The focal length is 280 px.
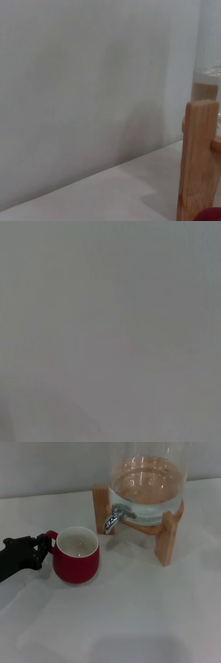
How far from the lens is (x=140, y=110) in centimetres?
46.7

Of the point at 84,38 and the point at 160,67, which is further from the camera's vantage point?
the point at 160,67

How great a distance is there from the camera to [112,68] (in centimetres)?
40.7

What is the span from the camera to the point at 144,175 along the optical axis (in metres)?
0.423

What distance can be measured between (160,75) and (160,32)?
0.071 meters

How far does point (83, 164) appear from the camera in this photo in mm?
416

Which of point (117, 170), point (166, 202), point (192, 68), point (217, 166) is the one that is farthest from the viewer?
point (192, 68)

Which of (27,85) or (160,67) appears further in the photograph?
(160,67)

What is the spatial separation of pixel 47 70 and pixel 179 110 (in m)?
0.293

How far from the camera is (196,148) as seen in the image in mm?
288

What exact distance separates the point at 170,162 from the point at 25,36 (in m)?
0.296

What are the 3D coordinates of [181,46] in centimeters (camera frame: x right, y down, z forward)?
(12.6, -11.3, 49.7)

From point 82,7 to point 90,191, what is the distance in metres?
0.239

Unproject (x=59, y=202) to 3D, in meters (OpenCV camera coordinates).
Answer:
(-0.063, 0.116, 0.353)

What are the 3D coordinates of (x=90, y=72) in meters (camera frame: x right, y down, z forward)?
(-0.027, -0.053, 0.384)

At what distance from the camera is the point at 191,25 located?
0.499m

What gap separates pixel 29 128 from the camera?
34.7 cm

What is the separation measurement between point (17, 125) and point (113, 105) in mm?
148

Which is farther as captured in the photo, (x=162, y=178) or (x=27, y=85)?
(x=162, y=178)

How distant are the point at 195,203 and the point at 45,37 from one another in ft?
0.829

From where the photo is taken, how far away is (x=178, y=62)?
0.502 metres

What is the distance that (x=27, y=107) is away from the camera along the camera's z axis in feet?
1.111

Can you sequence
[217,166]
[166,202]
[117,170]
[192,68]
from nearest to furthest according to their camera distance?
[217,166]
[166,202]
[117,170]
[192,68]
